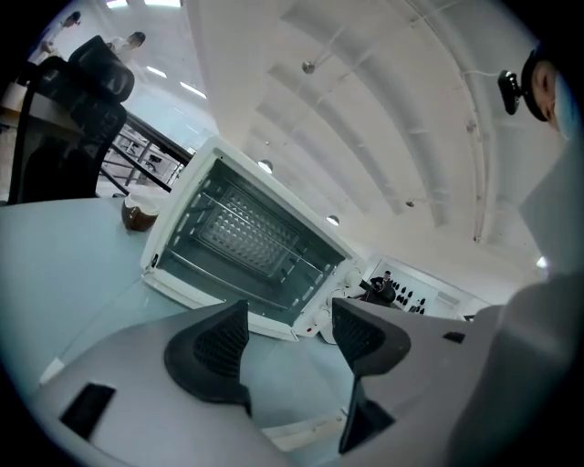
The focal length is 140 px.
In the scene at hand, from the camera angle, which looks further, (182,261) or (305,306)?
(305,306)

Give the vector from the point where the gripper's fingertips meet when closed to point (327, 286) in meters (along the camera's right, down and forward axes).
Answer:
(0.076, 0.067, 0.190)

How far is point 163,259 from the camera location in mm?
199

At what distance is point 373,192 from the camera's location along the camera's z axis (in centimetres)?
386.7

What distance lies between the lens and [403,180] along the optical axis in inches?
108.94

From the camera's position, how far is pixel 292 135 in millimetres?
3660

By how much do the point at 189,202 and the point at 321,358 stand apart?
0.46 meters

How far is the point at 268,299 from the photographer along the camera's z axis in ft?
1.11

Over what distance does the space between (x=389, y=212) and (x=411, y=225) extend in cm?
89.9

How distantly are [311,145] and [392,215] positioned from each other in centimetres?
354.1

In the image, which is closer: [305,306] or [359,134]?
[305,306]

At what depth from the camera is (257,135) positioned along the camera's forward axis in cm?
416.8

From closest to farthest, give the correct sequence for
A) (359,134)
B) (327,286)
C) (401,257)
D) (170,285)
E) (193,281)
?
(170,285) → (193,281) → (327,286) → (359,134) → (401,257)

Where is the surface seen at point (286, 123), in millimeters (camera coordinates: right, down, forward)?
(-98, -3189, 3348)

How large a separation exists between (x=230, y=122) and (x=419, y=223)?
20.720 feet

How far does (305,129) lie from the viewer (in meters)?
3.28

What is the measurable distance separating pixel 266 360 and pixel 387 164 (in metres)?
4.01

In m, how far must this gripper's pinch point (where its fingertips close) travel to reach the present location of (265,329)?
0.21

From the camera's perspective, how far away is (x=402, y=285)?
408.3cm

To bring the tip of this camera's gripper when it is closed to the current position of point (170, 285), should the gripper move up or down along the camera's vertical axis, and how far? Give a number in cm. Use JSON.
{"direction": "down", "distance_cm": 3.2}

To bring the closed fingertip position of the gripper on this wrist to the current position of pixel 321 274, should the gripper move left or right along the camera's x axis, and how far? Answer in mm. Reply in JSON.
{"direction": "right", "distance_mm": 70}

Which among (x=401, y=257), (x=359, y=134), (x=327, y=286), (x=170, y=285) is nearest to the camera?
(x=170, y=285)

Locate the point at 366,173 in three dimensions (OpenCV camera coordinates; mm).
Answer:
(2154, -1721, 3451)

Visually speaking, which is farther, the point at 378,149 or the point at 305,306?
the point at 378,149

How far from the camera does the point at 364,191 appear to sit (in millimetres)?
4052

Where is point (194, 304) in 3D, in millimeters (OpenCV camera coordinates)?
(-163, 120, 193)

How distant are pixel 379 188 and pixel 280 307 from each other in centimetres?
447.9
